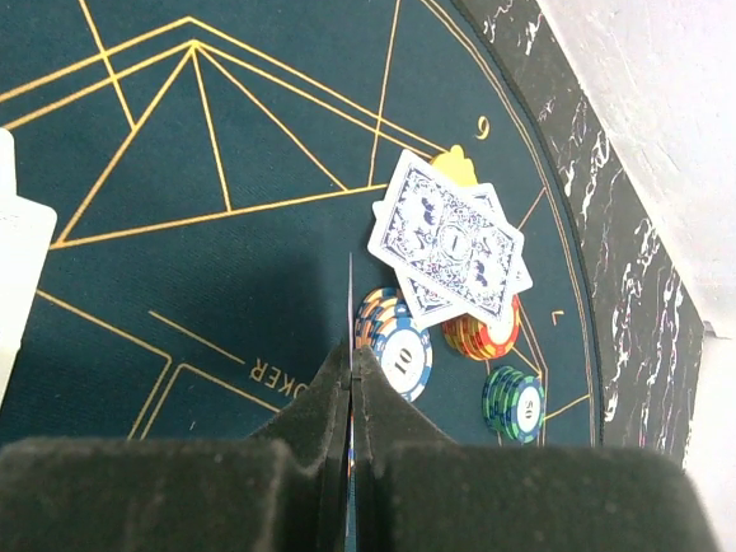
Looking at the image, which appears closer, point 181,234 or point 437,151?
point 181,234

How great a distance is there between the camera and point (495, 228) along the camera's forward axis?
0.273 metres

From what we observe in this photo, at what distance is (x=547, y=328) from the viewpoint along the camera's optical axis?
35.0 cm

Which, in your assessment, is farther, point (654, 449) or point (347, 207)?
point (654, 449)

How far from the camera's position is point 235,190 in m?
0.187

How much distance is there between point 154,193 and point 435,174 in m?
0.144

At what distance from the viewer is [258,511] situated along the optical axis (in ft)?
0.102

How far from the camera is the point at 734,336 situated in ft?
2.180

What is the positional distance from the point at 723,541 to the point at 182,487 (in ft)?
2.360

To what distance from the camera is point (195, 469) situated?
1.27 inches

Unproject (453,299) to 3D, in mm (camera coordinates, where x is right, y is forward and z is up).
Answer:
(41, 245, -12)

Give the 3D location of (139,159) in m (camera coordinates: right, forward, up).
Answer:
(-0.075, 0.163, 0.038)

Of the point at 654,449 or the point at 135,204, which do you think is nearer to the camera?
the point at 135,204

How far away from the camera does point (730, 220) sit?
490 mm

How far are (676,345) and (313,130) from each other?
540 mm

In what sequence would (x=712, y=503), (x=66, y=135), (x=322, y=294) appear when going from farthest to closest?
1. (x=712, y=503)
2. (x=322, y=294)
3. (x=66, y=135)

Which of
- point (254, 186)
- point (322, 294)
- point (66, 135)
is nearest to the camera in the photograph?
point (66, 135)

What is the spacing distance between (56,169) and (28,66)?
1.16 inches

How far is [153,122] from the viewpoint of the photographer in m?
0.166

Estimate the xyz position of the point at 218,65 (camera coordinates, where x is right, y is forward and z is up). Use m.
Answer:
(-0.055, 0.183, 0.077)

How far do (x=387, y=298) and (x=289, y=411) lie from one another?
0.140 metres

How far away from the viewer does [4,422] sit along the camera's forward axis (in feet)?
0.440

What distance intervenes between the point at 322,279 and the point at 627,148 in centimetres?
36.8
